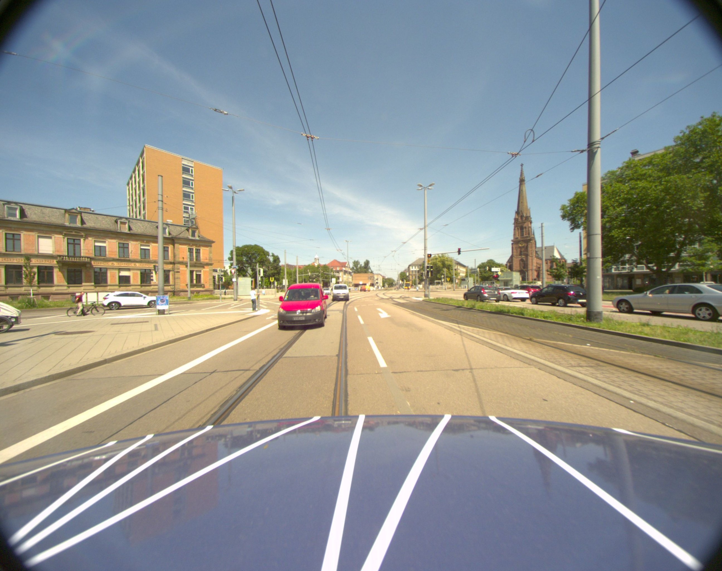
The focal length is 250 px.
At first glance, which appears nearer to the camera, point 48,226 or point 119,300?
point 119,300

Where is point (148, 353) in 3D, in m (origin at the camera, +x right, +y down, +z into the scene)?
(-5.78, 1.75, 6.85)

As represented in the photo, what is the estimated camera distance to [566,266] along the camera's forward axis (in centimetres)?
3936

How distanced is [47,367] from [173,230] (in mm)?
51763

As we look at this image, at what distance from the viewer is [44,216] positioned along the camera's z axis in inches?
1406

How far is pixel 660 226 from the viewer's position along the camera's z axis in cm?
2979

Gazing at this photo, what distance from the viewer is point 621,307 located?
13024 millimetres

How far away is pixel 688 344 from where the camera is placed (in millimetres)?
5803

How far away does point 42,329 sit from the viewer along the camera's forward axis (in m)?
10.7

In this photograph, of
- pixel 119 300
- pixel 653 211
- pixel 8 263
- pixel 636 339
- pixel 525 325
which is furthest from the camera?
pixel 8 263

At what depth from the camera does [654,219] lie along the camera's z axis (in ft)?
95.6

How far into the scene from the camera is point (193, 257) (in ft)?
155

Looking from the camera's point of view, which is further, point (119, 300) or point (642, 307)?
point (119, 300)

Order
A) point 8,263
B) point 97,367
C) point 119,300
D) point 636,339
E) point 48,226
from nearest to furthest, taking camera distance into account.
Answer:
point 97,367 < point 636,339 < point 119,300 < point 8,263 < point 48,226

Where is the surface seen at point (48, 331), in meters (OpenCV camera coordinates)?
(-12.64, 1.71, 10.20)

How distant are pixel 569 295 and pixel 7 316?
26683 mm

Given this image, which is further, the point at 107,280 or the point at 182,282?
the point at 182,282

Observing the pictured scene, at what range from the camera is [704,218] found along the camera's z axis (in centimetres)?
2919

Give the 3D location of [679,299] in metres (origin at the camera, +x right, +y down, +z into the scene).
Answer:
(13.38, 0.45, 10.70)

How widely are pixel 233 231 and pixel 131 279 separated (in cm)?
2454

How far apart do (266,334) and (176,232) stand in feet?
164

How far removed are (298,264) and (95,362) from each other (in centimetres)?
6796

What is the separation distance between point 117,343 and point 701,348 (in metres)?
15.0
